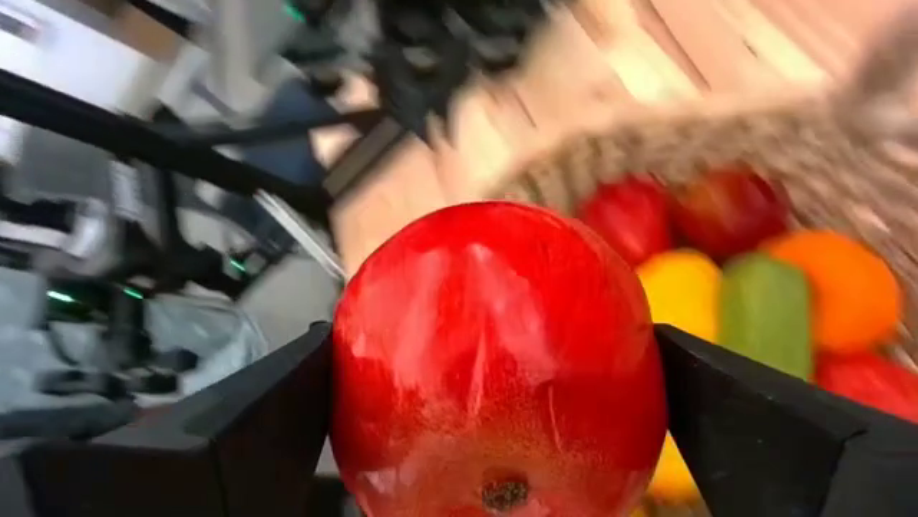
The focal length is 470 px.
Prompt: Looking at the picture, is the fruit at pixel (359, 388) to the right or to the left of the fingertips?
Response: Left.

Prompt: Is the red apple inside the sphere of radius 1 cm centered on the gripper fingertips? Write 1 for yes and 0 for no.
Response: 0

